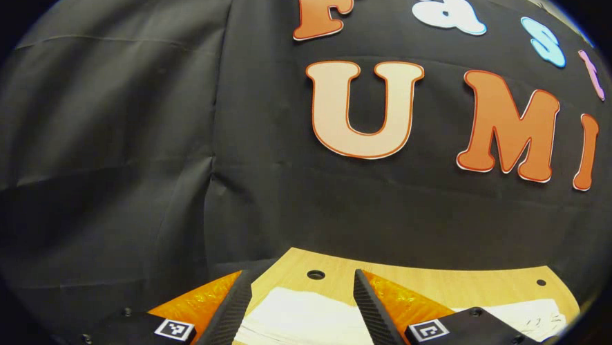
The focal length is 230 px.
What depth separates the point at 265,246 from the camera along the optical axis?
0.70 metres

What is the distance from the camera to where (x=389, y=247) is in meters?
0.64

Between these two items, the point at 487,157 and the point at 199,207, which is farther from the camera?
the point at 199,207

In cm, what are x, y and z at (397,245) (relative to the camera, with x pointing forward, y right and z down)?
(62.9, 29.4, 26.1)

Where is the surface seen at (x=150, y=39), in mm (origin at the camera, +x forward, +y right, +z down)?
(405, -447, -448)

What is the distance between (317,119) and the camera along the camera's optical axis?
602 mm

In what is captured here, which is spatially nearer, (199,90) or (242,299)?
(242,299)

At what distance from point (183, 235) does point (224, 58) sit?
0.66 meters

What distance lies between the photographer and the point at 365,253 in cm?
66.5

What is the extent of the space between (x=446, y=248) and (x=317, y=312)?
18.72 inches

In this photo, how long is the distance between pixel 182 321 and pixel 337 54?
0.68 m

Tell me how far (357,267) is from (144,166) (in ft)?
2.31

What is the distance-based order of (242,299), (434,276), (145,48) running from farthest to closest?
1. (434,276)
2. (145,48)
3. (242,299)

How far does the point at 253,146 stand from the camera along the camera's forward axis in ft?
2.12

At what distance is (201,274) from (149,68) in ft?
2.45

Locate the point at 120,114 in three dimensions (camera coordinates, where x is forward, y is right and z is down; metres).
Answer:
(0.400, -0.475, -0.176)

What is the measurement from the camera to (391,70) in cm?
49.6

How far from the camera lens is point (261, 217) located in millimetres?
681

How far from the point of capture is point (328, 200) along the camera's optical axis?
2.147ft

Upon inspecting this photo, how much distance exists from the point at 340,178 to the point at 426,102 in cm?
34.0

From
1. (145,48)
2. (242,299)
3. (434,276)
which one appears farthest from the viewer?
(434,276)

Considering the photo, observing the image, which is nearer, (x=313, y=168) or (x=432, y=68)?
(x=432, y=68)

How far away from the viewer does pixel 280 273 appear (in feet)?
1.82
